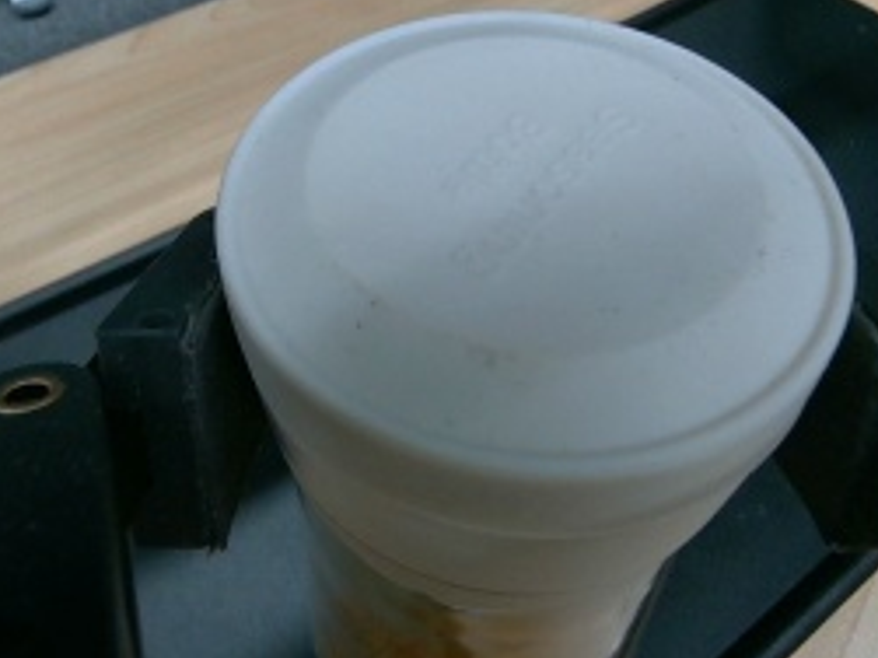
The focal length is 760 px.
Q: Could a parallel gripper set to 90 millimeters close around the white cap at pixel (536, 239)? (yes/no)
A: Yes
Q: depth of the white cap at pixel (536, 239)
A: 5.5 centimeters
